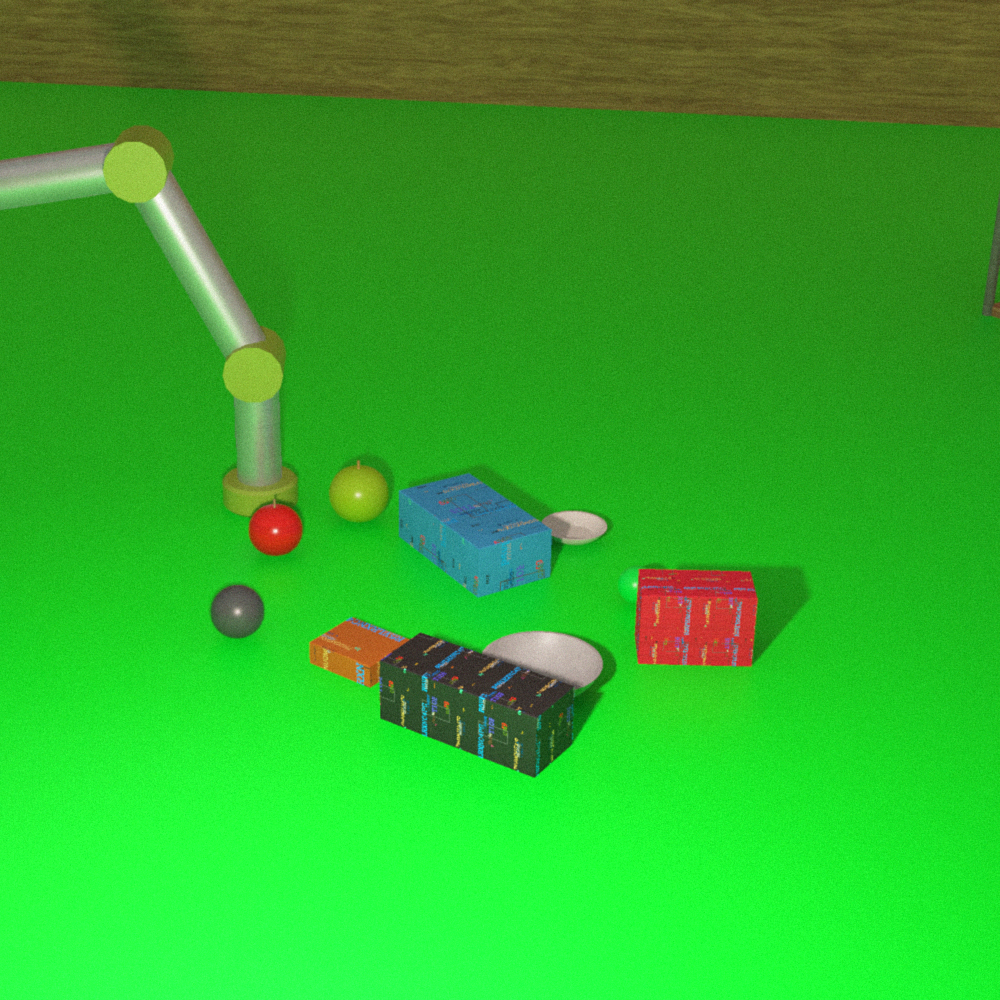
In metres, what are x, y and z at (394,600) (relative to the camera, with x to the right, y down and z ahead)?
(-0.117, 0.111, 1.938)

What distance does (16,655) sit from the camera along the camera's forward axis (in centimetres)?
181.4

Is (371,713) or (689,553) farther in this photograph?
(689,553)

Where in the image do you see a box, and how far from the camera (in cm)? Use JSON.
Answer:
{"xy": [477, 703], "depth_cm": 163.8}

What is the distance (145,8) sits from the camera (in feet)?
13.63

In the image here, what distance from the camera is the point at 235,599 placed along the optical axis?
182.5cm

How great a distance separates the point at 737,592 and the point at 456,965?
56.3 centimetres

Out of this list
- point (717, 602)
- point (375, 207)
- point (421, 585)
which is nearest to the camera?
point (717, 602)

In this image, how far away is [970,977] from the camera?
1.39m

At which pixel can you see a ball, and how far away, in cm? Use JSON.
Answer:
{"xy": [237, 611], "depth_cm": 182.1}

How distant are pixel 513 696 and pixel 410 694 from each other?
11.0 cm

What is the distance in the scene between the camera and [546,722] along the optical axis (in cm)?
162.3

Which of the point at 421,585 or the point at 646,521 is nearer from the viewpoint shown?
the point at 421,585

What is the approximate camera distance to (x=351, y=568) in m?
2.00

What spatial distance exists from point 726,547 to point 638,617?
11.00 inches

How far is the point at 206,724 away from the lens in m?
1.70

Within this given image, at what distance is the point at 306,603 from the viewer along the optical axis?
192.7 centimetres

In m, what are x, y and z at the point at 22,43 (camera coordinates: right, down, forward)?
(-1.153, -1.102, 4.226)

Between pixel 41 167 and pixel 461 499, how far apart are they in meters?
0.60
